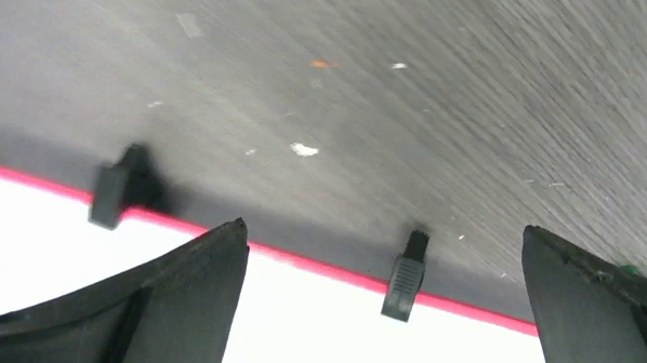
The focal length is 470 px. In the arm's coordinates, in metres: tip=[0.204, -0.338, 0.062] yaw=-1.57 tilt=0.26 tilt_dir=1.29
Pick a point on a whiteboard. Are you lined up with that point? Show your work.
Whiteboard: pixel (36, 259)
Going straight down, the gripper lands at: (415, 136)
Offset right in the image ≈ -0.171 m
Offset up in the image ≈ -0.068 m
Image right, in the arm's axes = (cos(yaw), sin(yaw)) = (cos(-1.57), sin(-1.57)) = (0.001, -1.000)
Image up, in the arm's axes = (-sin(yaw), cos(yaw)) = (1.000, 0.001)
Move = offset right × image right + offset up × image up = -0.171 × (0.001, -1.000) + (-0.068) × (1.000, 0.001) = (-0.068, 0.171) m
Goal = tip + move = (0.204, -0.338) + (-0.068, 0.171) = (0.136, -0.167) m
Distance to move = √((-0.068)² + 0.171²) = 0.184 m
Lined up (within 0.02 m)? 0.184 ≥ 0.02, so no
